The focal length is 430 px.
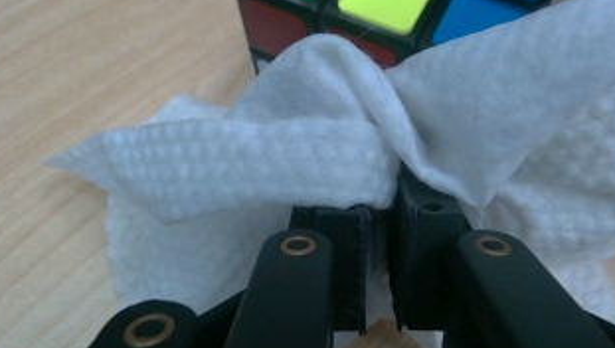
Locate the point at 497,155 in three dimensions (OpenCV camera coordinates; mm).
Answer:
(29, -3, 65)

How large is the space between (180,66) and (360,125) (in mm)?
97

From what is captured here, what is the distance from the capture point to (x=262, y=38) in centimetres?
11.3

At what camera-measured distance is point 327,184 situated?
64 millimetres

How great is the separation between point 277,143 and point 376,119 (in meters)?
0.016

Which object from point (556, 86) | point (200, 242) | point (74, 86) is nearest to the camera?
point (556, 86)

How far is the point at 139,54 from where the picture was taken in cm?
14.6

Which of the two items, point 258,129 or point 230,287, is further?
point 230,287

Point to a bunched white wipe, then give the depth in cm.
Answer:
(505, 125), 6.2 cm

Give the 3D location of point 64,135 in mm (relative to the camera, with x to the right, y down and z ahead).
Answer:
(-75, -12, 136)

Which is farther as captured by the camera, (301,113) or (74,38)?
(74,38)

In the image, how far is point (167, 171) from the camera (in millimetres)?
74

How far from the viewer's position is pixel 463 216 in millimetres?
63

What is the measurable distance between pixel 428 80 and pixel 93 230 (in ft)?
0.331

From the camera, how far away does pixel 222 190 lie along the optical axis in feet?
0.224

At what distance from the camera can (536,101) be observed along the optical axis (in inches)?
2.36

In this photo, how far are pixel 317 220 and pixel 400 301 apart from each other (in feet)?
0.066

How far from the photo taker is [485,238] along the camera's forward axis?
0.199 feet
